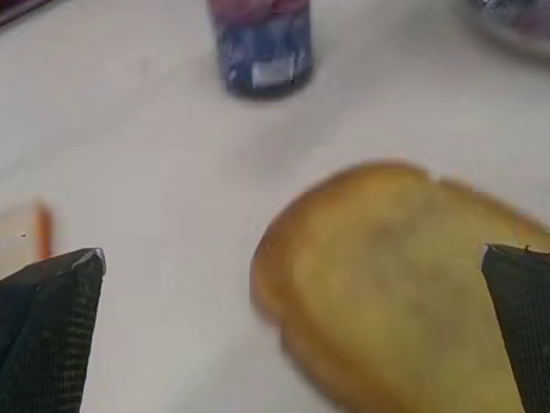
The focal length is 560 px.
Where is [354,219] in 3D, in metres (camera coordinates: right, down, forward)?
(0.033, 0.005, 0.236)

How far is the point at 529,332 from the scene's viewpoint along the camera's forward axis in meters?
0.09

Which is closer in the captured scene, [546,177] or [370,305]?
[370,305]

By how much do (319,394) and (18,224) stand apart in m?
0.16

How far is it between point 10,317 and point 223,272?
0.596 ft

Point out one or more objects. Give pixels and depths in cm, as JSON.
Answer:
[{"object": "bread slice", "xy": [431, 297], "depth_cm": 20.5}]

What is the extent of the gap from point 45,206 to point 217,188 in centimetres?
9.2

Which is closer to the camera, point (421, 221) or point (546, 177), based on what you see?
point (421, 221)

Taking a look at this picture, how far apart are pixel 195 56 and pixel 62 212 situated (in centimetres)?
14.8

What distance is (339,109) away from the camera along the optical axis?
0.32m

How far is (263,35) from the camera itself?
0.973 ft

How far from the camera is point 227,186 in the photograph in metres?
0.29

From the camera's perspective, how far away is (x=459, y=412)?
175mm

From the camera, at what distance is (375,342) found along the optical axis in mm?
195

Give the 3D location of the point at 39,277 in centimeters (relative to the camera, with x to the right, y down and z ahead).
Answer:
(-3.4, 1.0, 7.8)

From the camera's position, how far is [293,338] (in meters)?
0.20

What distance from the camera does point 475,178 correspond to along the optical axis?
0.900 feet

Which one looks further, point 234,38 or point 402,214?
point 234,38
